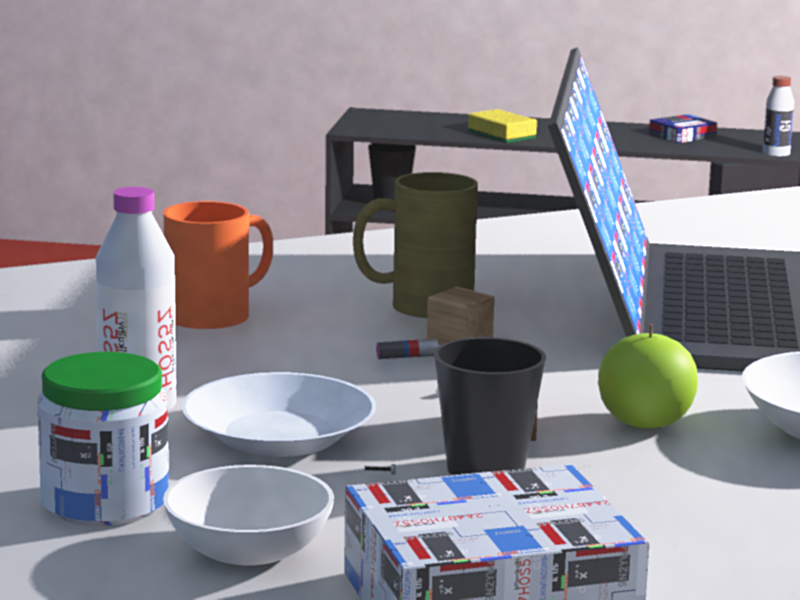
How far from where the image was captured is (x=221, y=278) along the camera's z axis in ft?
5.733

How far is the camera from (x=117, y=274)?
1.526 metres

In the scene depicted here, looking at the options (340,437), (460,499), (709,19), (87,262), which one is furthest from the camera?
(709,19)

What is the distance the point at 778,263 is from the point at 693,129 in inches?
61.94

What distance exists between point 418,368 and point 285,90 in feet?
11.576

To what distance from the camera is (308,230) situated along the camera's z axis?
5240mm

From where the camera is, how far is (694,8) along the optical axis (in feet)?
16.152

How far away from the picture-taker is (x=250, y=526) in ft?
4.453

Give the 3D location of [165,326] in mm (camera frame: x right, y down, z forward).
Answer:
(-176, 20, 1549)

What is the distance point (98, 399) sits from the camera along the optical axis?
133.3 cm

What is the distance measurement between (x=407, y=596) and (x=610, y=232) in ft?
2.060

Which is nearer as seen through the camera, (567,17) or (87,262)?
(87,262)

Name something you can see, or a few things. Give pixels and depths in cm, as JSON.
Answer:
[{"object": "laptop", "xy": [671, 280], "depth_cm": 187.8}, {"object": "mug", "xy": [213, 262], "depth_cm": 174.1}]

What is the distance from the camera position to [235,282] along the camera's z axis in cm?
175.7

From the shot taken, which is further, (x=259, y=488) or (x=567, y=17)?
(x=567, y=17)

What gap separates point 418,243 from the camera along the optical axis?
1780mm

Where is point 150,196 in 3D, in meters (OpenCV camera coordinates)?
(-0.185, -0.077, 1.529)

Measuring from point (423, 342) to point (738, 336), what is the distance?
266 mm
